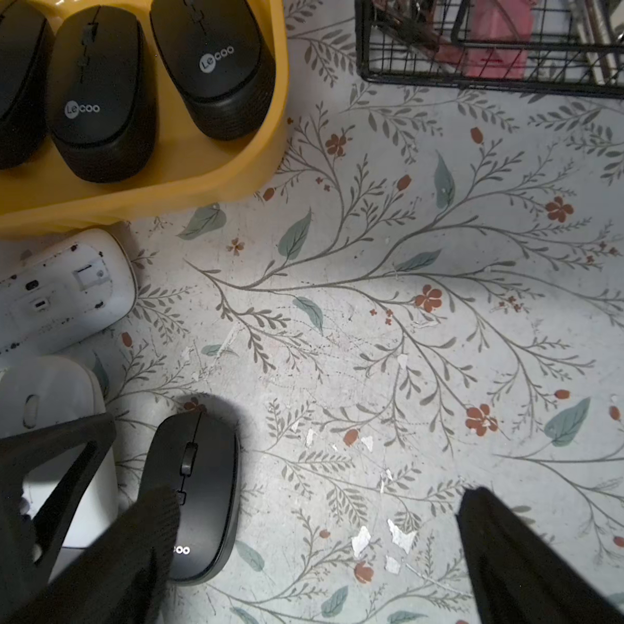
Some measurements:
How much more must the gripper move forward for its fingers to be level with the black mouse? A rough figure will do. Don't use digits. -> Three inches
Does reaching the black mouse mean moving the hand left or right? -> Left
